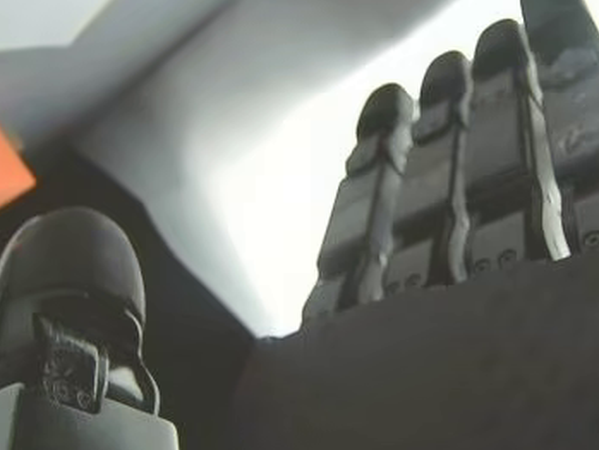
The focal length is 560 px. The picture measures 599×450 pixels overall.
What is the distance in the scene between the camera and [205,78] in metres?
0.512

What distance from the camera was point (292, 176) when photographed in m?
0.512

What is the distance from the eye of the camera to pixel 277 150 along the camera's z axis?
50.9cm

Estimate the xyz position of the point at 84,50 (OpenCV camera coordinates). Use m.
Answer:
(-0.140, -0.116, 0.392)

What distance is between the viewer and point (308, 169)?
0.502m

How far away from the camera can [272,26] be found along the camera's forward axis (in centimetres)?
46.6

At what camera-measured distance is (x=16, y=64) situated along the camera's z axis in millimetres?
355

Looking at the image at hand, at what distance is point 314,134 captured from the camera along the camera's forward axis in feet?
1.600

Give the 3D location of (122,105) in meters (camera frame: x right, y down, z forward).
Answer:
(-0.169, -0.116, 0.570)

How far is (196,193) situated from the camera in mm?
564

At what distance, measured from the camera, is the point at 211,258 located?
1.938 feet

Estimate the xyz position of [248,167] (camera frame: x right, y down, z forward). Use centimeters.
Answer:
(-4.6, -5.3, 52.7)
